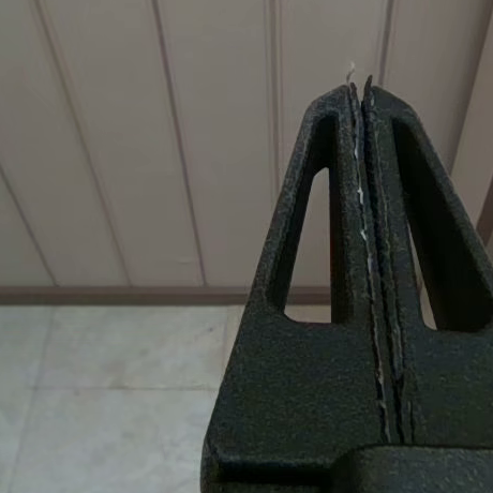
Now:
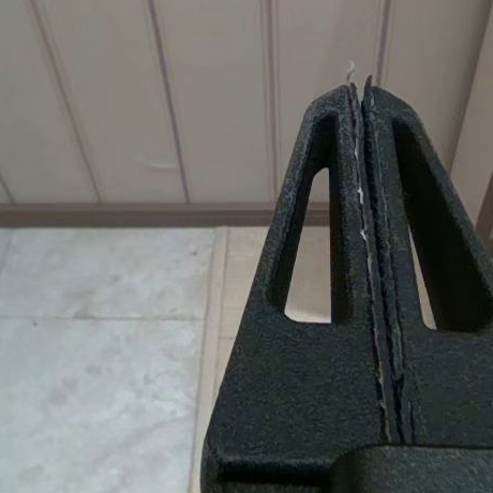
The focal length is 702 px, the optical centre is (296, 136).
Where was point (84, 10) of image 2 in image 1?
[125, 151]
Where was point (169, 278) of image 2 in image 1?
[190, 352]
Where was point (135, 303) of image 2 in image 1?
[161, 375]
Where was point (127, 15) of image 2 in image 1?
[159, 155]
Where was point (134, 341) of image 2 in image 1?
[161, 409]
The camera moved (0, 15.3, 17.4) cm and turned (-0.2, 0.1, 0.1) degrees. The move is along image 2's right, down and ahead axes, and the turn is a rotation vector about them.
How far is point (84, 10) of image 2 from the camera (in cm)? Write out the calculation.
In image 1: (125, 151)
Lens distortion: small
Without the rotation = (125, 151) rotated by (0.2, -0.1, -0.1) degrees = (124, 149)
Parallax in y = 149 - 10 = 139 px
Pixels from centre = 149 - 136 = 13 px
Depth = (focal length * move down - pixels from centre * move ahead) / parallax = (702 * 15.3 - 13 * 17.4) / 139 = (10740.6 - 226.2) / 139 = 10514.4 / 139 = 75.6 cm
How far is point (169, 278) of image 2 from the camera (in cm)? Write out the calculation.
In image 1: (190, 352)
Lens distortion: small
Without the rotation = (190, 352) rotated by (0.2, -0.1, -0.1) degrees = (189, 350)
Parallax in y = 350 - 278 = 72 px
Pixels from centre = 350 - 136 = 214 px
Depth = (focal length * move down - pixels from centre * move ahead) / parallax = (702 * 15.3 - 214 * 17.4) / 72 = (10740.6 - 3723.6) / 72 = 7017 / 72 = 97.5 cm
